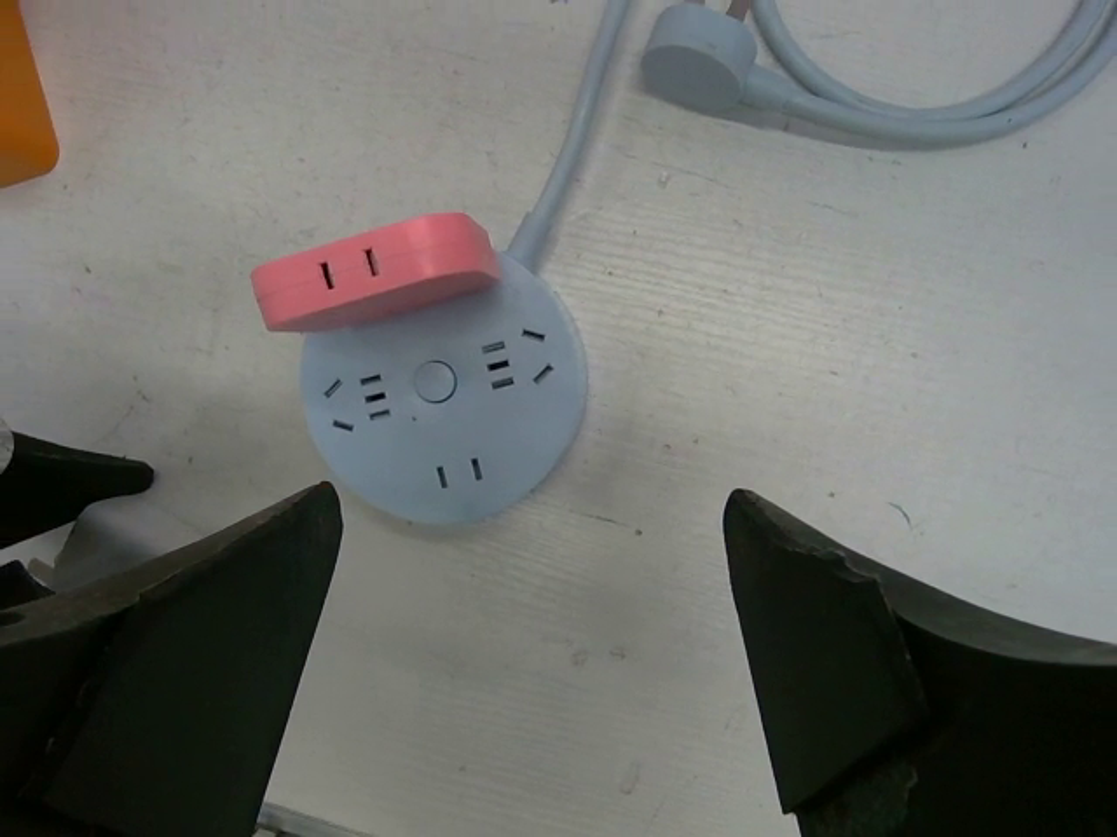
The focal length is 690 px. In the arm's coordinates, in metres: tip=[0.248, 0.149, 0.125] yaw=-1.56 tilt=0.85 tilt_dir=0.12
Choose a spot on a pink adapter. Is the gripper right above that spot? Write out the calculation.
Pink adapter: pixel (370, 271)
Spot straight below the gripper: (579, 459)
Offset right in the image: about -0.047 m
Offset up in the image: about 0.056 m
Image right, in the arm's axes = (cos(yaw), sin(yaw)) = (cos(-1.56), sin(-1.56)) = (0.011, -1.000)
Image up, in the arm's axes = (-sin(yaw), cos(yaw)) = (1.000, 0.011)
Move = offset right * image right + offset up * image up = -0.047 * (0.011, -1.000) + 0.056 * (1.000, 0.011) = (0.055, 0.048) m
Target = tip + move = (0.248, 0.149) + (0.055, 0.048) = (0.303, 0.197) m
Distance to move = sqrt(0.055^2 + 0.048^2) = 0.073 m
Lined up (within 0.02 m)? 0.073 >= 0.02, so no
